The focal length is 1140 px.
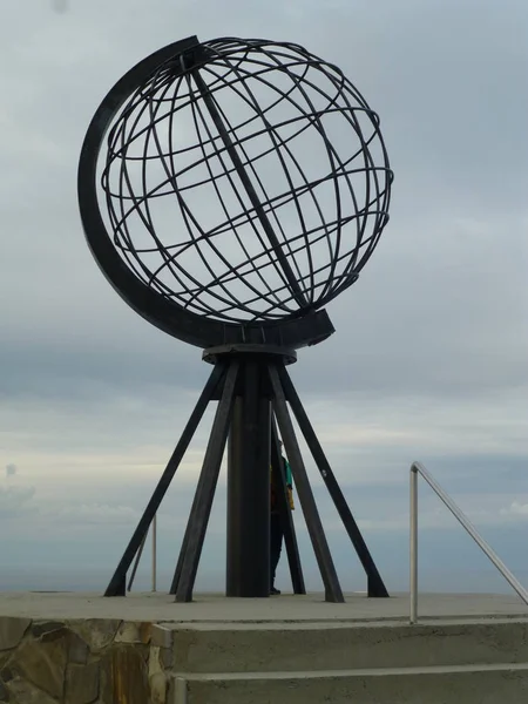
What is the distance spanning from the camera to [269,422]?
28.5ft

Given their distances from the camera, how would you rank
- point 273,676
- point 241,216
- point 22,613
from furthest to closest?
point 241,216, point 22,613, point 273,676

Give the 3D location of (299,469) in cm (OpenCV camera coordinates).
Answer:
(26, 86, 829)

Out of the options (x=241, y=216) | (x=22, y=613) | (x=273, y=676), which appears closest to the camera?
(x=273, y=676)

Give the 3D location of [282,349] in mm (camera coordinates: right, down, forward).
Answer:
(138, -22, 8625)

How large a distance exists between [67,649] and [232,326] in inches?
125

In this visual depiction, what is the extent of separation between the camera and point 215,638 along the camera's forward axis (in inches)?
214

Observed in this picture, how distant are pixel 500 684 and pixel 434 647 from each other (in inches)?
14.8

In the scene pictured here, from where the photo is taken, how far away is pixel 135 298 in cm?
850

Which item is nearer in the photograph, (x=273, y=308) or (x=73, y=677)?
(x=73, y=677)

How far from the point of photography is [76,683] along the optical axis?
616 centimetres

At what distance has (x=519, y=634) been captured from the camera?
242 inches

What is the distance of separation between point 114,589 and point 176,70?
3.95 metres

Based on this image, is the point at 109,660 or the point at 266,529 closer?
the point at 109,660

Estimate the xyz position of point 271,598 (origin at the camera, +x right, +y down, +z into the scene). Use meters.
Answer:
(0.05, 1.78, 8.18)

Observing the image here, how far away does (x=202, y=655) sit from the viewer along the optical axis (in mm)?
5410

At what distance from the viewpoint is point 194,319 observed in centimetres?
862

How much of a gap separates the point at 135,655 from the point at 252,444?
3033mm

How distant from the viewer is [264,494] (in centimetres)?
856

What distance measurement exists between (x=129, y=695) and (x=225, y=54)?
4785mm

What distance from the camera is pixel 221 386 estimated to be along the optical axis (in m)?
8.69

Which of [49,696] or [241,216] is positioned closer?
[49,696]

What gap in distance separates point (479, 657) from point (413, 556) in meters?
0.62
